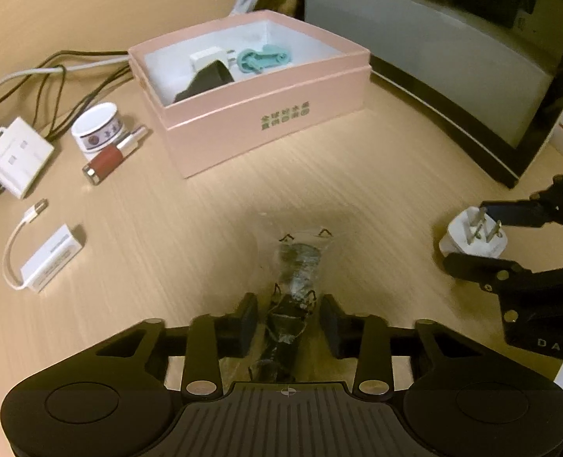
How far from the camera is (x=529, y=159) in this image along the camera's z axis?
0.185 meters

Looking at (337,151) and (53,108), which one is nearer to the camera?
(337,151)

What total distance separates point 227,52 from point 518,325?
1.346 feet

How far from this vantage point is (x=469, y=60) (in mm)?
192

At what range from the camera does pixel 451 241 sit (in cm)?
16.5

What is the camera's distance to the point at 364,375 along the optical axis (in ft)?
0.208

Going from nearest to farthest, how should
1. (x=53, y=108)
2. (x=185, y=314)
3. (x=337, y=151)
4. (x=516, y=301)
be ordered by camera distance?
(x=516, y=301), (x=185, y=314), (x=337, y=151), (x=53, y=108)

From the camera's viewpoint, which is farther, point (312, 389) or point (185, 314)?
point (185, 314)

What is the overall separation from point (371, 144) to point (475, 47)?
0.473ft

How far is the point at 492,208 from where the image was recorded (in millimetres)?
167

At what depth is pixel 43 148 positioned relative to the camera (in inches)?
9.03

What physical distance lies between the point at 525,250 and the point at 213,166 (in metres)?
0.284

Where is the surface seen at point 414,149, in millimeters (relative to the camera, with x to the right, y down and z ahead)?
(127, -76, 252)

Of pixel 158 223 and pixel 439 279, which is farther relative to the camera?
pixel 158 223

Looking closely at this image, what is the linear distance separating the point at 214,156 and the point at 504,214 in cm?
22.6

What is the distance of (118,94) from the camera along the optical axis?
1.065 ft

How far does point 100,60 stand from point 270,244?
351 millimetres

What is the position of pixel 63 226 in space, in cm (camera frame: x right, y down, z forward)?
(-17.2, -0.3, 18.4)

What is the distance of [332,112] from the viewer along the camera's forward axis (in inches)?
10.44

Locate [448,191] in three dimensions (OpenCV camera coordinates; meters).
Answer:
(0.145, -0.033, 0.224)

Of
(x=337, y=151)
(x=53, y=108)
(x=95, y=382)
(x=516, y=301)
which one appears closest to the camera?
(x=95, y=382)

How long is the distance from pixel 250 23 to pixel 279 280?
35.4 cm

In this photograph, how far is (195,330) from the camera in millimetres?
85
